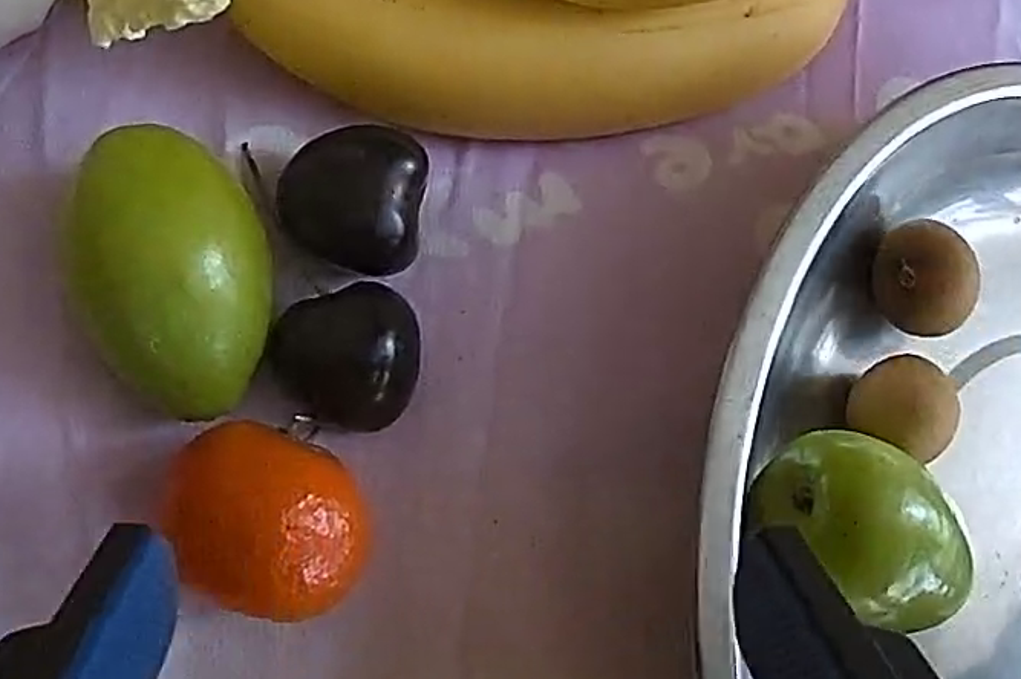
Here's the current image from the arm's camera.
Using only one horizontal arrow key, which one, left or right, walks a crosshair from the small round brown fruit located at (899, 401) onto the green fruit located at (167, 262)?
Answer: Left
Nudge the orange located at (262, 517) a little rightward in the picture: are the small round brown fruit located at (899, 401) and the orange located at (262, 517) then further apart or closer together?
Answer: Closer together
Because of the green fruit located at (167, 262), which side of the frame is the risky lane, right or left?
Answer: Left
